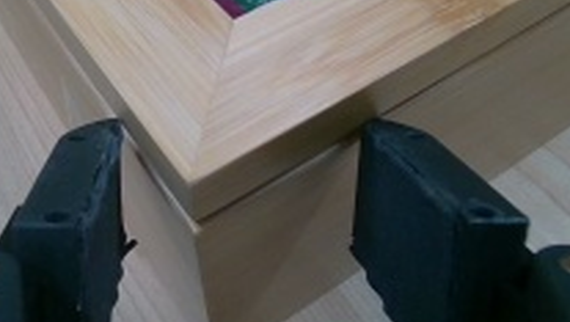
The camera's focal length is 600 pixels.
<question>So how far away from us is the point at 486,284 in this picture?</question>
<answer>Around 7.6cm.</answer>
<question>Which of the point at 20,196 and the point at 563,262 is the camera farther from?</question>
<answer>The point at 20,196.</answer>
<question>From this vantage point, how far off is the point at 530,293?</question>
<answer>Around 7.4cm.</answer>
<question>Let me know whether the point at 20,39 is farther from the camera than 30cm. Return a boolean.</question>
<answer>False</answer>
